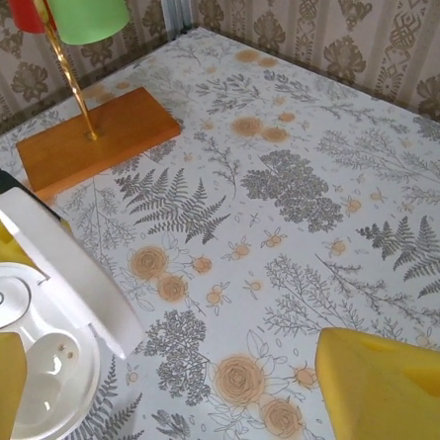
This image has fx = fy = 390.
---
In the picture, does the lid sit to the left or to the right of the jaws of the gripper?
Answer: Left.
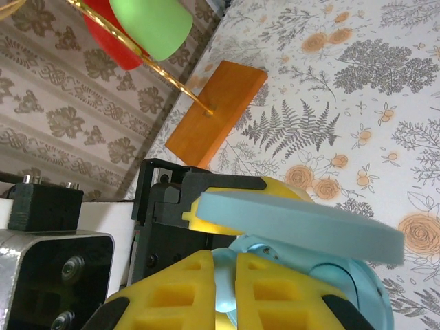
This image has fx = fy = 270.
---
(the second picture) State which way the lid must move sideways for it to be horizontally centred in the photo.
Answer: Left.
